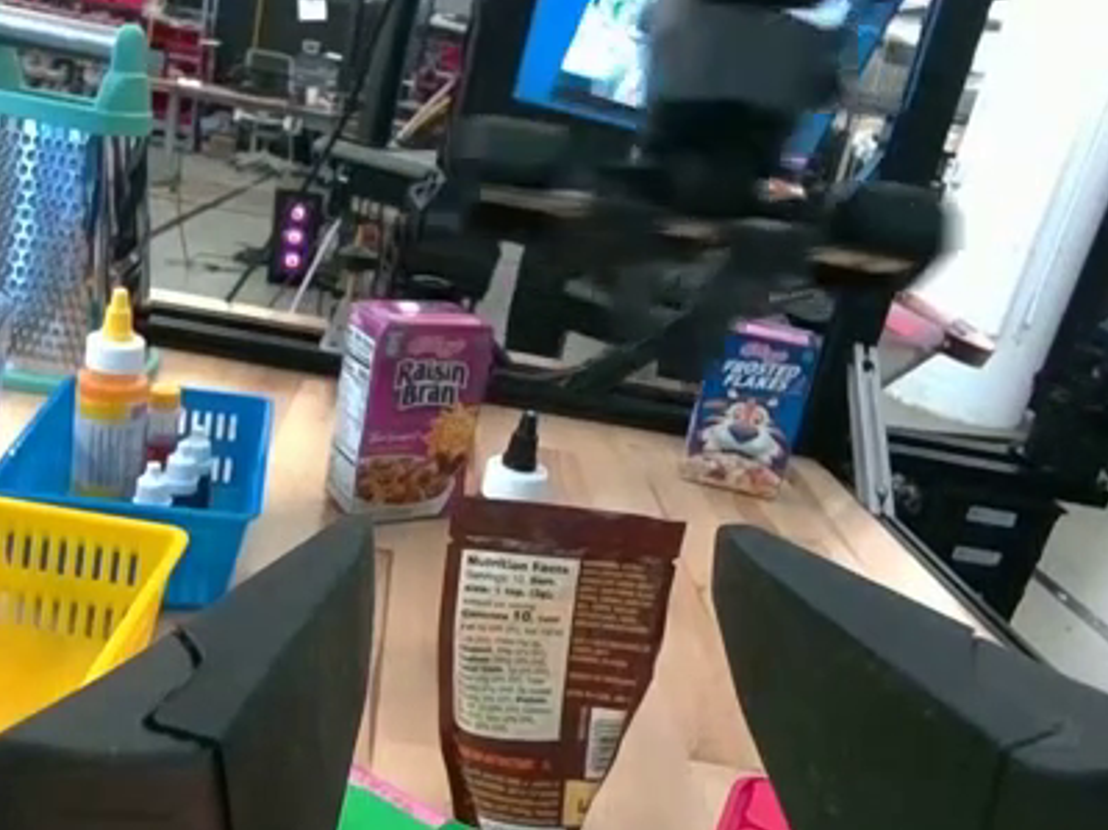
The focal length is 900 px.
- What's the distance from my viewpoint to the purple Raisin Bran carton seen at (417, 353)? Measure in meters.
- 0.530 m
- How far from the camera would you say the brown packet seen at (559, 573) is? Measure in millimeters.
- 290 mm
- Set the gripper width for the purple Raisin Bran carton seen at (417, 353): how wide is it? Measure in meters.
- 0.086 m
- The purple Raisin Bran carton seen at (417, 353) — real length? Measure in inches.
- 5.4 in
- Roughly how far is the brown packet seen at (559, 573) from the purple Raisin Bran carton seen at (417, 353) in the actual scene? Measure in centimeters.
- 26.1 cm
